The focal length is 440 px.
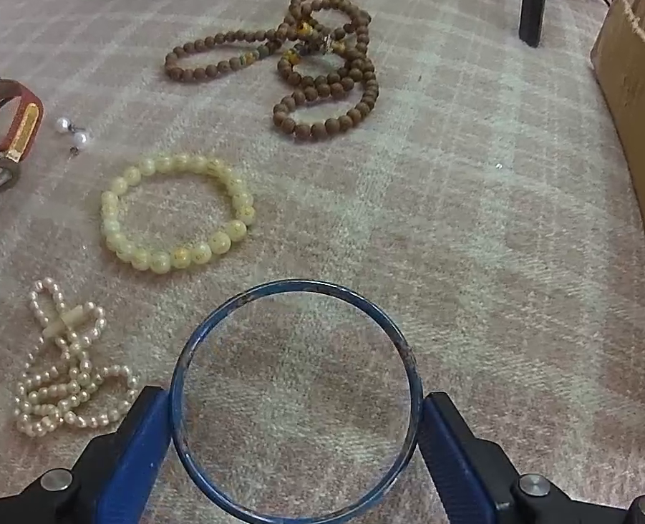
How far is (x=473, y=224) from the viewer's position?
0.525 ft

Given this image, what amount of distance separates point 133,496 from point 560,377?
13.1 cm

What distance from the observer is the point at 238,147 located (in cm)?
18.1

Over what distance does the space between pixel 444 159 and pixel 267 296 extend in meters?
0.095

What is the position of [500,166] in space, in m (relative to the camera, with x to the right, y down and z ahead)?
(0.077, -0.041, 0.177)

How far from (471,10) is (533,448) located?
0.908ft

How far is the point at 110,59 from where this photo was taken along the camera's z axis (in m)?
0.226

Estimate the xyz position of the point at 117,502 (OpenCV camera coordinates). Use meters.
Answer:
(-0.038, 0.045, 0.068)

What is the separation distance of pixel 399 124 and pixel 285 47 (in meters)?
0.087

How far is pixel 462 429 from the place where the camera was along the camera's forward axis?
0.298 feet

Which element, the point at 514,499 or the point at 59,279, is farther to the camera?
the point at 59,279

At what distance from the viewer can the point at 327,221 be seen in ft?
0.527

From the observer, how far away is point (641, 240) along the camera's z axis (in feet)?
0.520

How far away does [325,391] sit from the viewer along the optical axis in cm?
12.9

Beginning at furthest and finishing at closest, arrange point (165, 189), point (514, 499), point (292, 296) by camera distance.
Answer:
point (165, 189) → point (292, 296) → point (514, 499)

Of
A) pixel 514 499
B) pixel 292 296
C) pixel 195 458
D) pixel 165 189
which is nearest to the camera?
pixel 514 499

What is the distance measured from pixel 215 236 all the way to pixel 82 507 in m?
0.104

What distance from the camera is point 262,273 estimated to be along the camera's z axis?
14.9 cm

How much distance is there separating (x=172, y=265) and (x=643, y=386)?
178 mm

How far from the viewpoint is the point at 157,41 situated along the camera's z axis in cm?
23.5

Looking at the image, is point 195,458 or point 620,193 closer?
point 195,458

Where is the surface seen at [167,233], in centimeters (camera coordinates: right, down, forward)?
(-5.8, -1.1, 15.9)

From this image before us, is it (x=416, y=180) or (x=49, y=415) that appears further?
(x=416, y=180)
